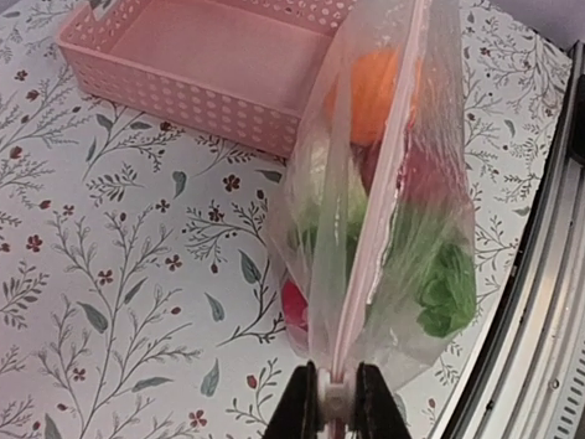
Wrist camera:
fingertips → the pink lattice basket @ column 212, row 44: 44.6cm
